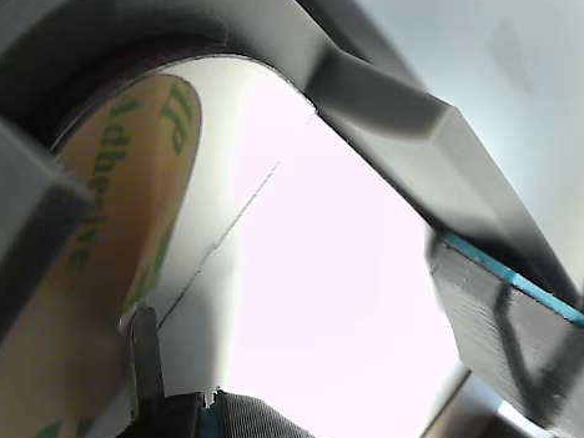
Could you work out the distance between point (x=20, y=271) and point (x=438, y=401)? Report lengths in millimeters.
135 millimeters
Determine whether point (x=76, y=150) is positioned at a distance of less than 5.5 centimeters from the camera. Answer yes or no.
no
